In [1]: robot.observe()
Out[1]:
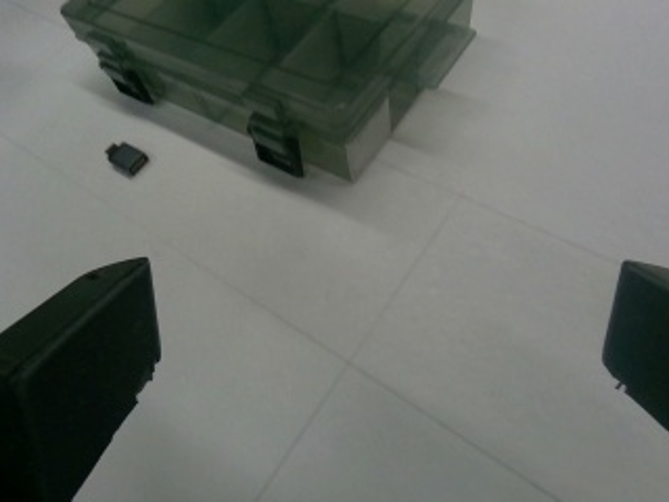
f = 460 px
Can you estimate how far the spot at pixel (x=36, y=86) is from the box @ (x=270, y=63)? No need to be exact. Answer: 206 millimeters
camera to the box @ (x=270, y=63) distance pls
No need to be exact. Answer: 203 millimeters
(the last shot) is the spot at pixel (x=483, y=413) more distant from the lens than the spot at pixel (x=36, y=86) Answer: No
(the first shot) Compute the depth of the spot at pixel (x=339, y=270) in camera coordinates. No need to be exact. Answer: 203 millimeters
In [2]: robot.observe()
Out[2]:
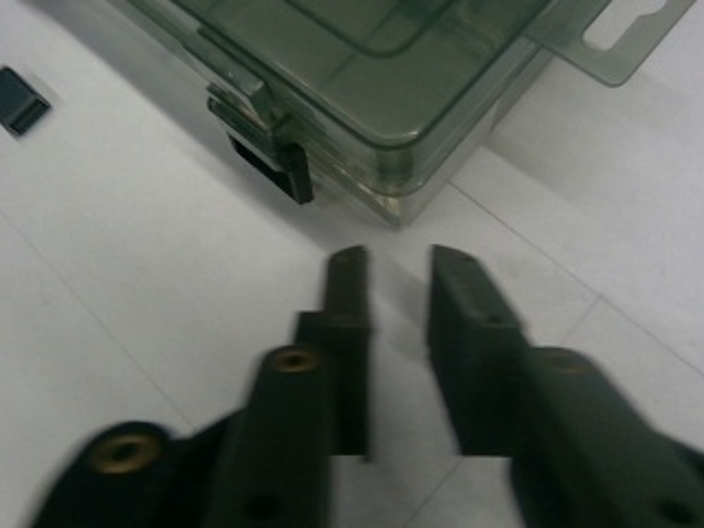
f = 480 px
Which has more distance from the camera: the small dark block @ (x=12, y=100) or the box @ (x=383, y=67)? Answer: The small dark block
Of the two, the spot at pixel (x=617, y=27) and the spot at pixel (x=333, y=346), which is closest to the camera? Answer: The spot at pixel (x=333, y=346)
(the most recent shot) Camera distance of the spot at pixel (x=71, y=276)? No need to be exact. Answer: 139 millimeters
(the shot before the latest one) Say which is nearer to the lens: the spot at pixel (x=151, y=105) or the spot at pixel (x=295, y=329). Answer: The spot at pixel (x=295, y=329)
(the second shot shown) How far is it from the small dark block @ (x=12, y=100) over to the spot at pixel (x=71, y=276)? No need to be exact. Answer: 60 millimeters
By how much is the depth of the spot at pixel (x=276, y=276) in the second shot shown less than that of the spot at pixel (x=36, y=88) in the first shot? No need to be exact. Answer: 178 millimeters
